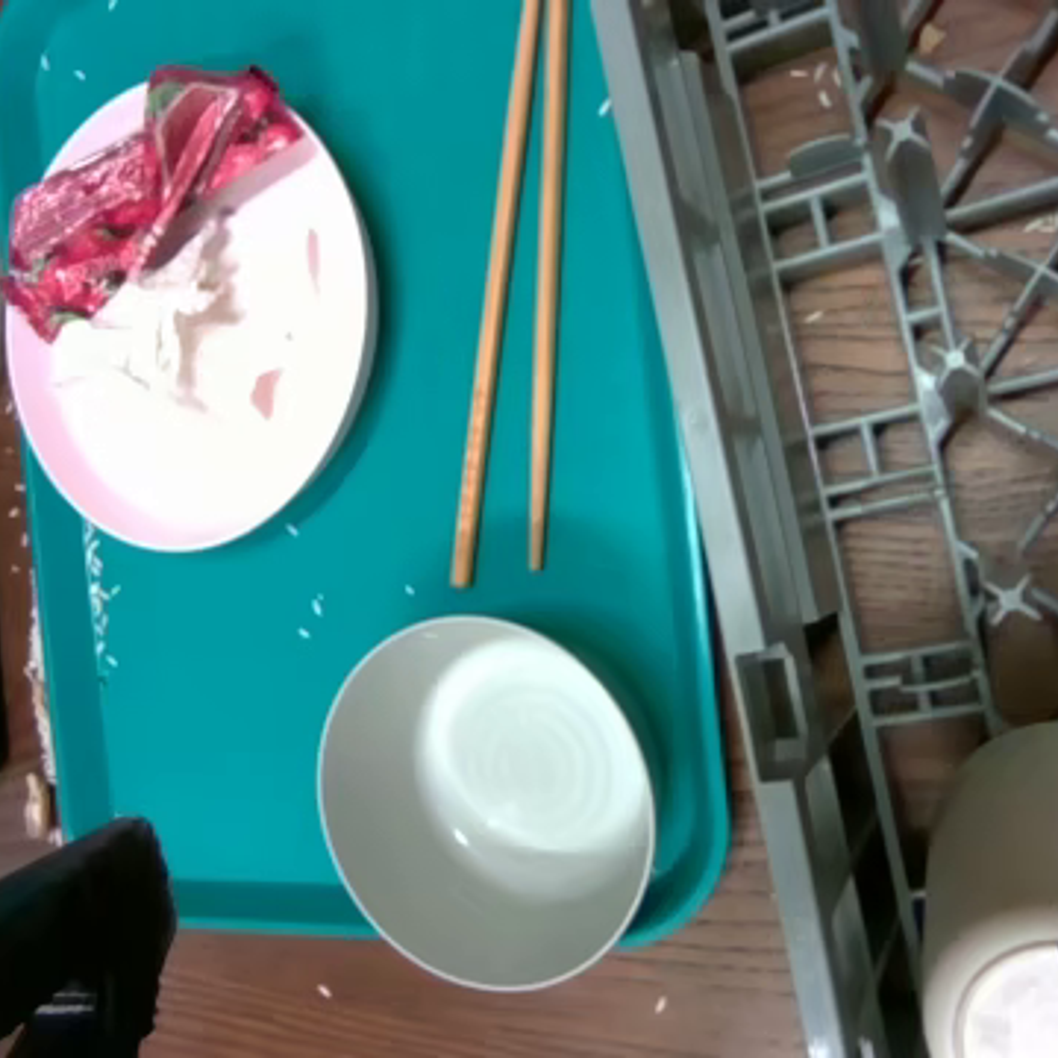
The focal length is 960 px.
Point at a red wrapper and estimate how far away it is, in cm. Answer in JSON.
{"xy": [92, 218], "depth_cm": 36.7}
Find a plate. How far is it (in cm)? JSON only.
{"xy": [177, 474], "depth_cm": 39.3}
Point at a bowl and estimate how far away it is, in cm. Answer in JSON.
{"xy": [486, 783], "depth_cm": 34.6}
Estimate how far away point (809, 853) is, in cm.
21.1
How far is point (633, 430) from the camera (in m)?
0.33
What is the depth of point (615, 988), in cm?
33.7
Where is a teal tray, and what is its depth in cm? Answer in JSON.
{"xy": [192, 680], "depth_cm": 40.2}
